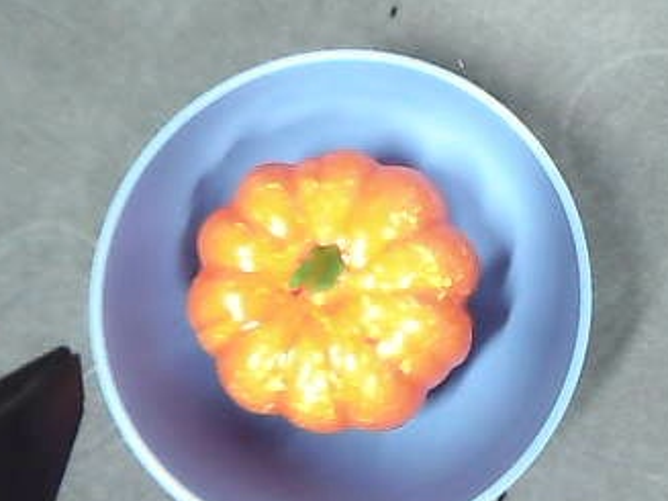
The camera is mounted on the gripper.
Question: Is the spot at pixel column 405, row 19 or is the bowl @ column 536, row 283 the farther one from the camera?
Answer: spot at pixel column 405, row 19

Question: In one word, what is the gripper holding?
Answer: Nothing

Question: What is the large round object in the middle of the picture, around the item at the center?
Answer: It is a blue bowl.

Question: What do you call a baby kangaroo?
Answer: A joey

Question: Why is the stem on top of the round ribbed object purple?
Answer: It's green, not purple.

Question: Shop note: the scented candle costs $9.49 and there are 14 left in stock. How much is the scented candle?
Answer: $9.49

